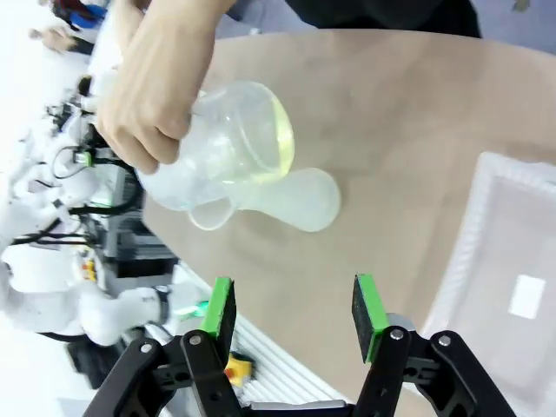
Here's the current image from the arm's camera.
Who is nearer to the camera, the point at x=129, y=364 or the point at x=489, y=324?

The point at x=129, y=364

How far is the point at x=24, y=338 located from the point at x=54, y=277?

34.7 inches

Is the point at x=288, y=248 at less than 50 inches from the camera? Reply YES or NO.

YES

What's the depth of the point at x=153, y=80 in this frame?

7.5 inches

